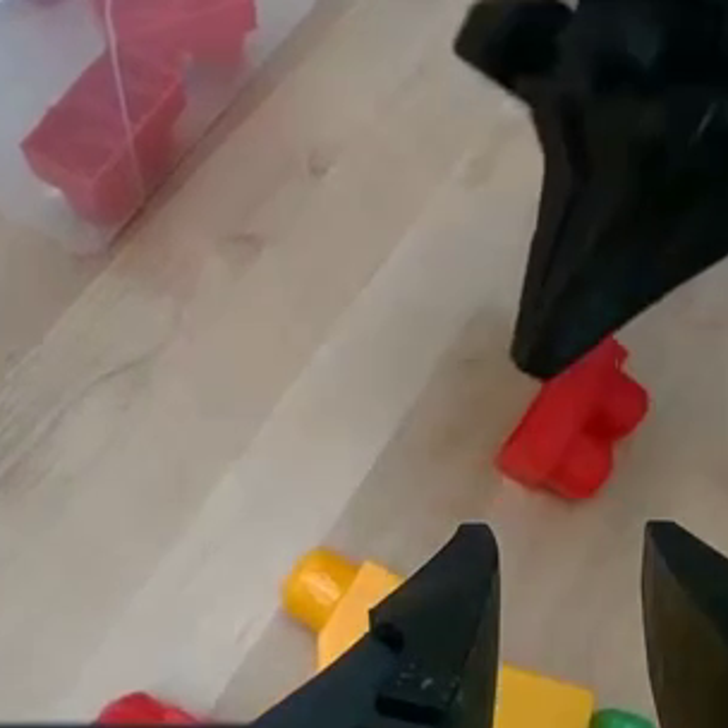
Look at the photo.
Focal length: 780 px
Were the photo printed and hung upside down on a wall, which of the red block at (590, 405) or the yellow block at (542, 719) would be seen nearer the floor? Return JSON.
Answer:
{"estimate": "the red block"}
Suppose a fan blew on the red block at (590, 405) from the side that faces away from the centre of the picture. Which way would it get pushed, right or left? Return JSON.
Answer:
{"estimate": "left"}
